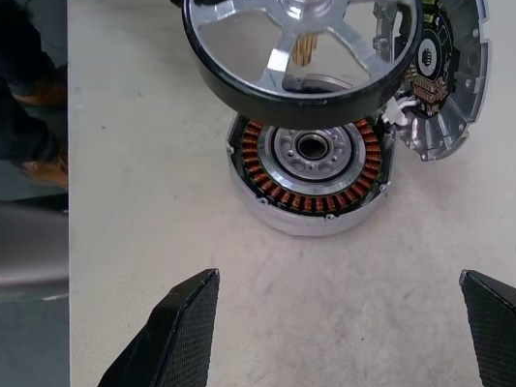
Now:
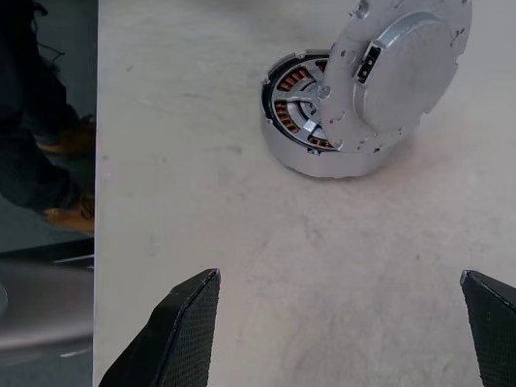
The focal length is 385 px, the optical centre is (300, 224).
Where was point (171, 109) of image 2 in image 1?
[146, 45]
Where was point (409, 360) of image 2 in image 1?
[368, 284]
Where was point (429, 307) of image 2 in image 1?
[390, 238]
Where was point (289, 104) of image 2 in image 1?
moved
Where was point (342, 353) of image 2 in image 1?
[306, 277]
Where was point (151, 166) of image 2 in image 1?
[125, 101]
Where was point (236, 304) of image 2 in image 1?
[207, 231]
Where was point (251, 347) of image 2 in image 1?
[220, 270]
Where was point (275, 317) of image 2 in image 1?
[244, 244]
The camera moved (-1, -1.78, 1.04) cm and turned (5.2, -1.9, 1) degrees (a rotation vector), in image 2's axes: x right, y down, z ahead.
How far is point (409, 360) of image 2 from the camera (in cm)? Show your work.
Match in image 1: (368, 284)
Lens distortion: small
With the camera's turn undone = (368, 284) rotated by (-5.2, 1.9, -1) degrees = (384, 320)
Parallax in y = 320 − 360 = -40 px
Pixels from centre = 320 − 224 = 96 px
Depth = (focal length × move down − pixels from centre × move ahead) / parallax = (385 × (-1.78) − 96 × 1.04) / (-40) = (-685.3 − 99.84) / (-40) = -785.14 / (-40) = 19.6 cm
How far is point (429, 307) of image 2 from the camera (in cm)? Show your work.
Match in image 1: (390, 238)
Lens distortion: small
With the camera's turn undone = (390, 238) rotated by (-5.2, 1.9, -1) degrees = (405, 272)
Parallax in y = 272 − 307 = -35 px
Pixels from centre = 272 − 224 = 48 px
Depth = (focal length × move down − pixels from centre × move ahead) / parallax = (385 × (-1.78) − 48 × 1.04) / (-35) = (-685.3 − 49.92) / (-35) = -735.22 / (-35) = 21.0 cm
